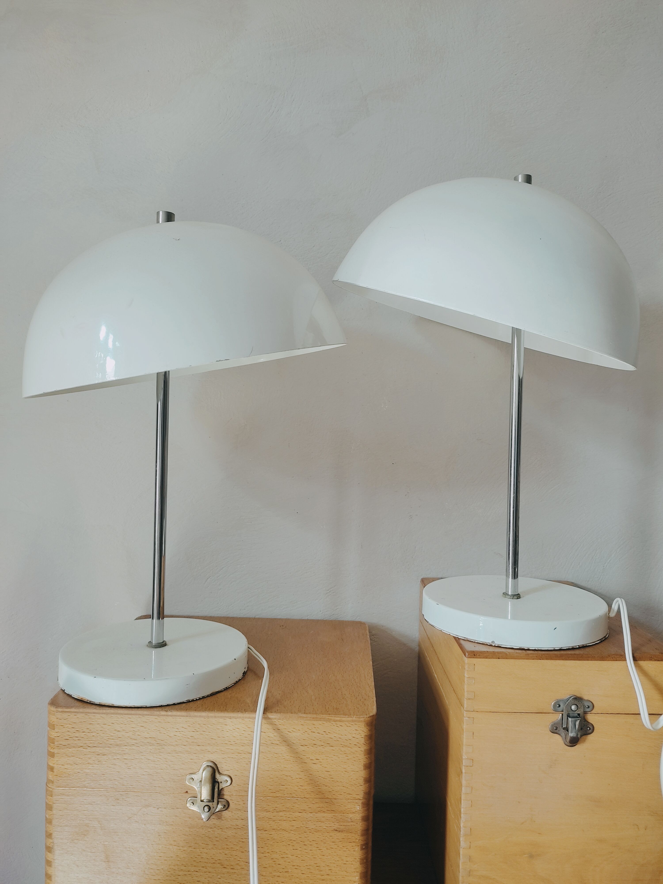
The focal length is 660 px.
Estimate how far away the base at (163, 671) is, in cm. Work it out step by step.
Edge pixels: (59, 661), (247, 661)
True size ≈ 18.8 cm
Size in pixels = 247 - 59 = 188 px
Depth = focal length * true size / size in pixels = 660 * 18.8 / 188 = 66.0 cm
